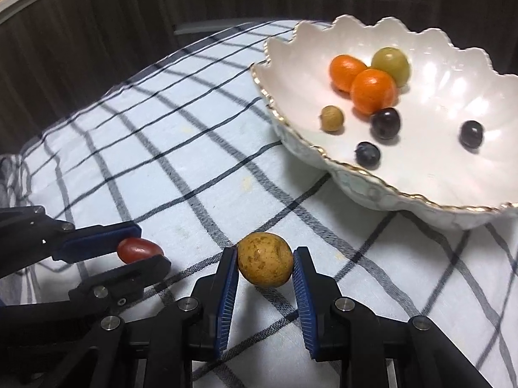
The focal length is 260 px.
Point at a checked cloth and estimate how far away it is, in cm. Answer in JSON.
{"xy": [179, 151], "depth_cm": 23.6}
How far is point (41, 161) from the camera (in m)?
0.259
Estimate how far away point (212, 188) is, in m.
0.205
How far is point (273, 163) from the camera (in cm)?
21.5
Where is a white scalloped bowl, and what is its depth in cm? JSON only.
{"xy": [425, 174], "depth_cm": 18.2}
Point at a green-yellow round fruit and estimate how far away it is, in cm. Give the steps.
Pixel: (264, 255)
Edge pixels: (237, 260), (292, 260)
Span in pixels = 292 - 237 = 55 px
Real span: about 2.4 cm
Distance from the camera = focal length * real span / span in pixels = 260 * 2.4 / 55 = 11.3 cm
